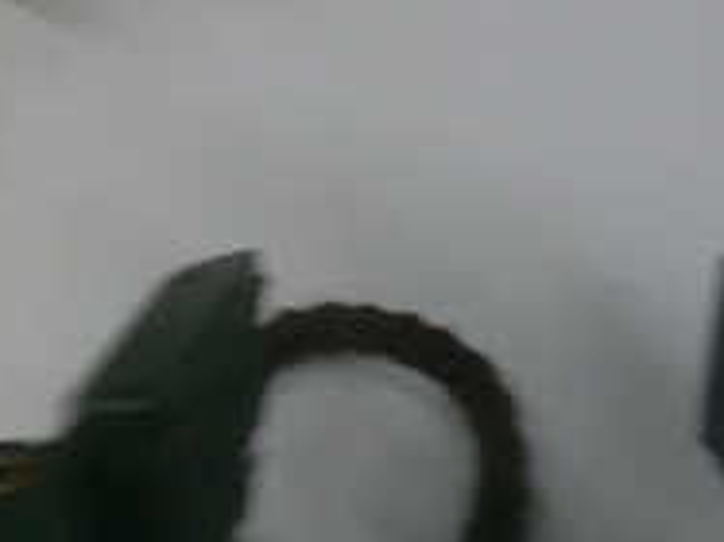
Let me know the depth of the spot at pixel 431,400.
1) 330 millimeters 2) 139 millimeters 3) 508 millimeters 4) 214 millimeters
2) 139 millimeters

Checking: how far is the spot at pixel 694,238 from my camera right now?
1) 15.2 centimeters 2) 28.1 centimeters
1) 15.2 centimeters

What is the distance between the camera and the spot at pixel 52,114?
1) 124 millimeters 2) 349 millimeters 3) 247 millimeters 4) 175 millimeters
4) 175 millimeters

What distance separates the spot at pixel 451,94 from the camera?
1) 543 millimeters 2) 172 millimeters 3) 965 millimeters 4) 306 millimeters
2) 172 millimeters

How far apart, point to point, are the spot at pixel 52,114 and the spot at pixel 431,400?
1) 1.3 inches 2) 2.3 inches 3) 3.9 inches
3) 3.9 inches

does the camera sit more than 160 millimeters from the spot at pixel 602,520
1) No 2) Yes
1) No

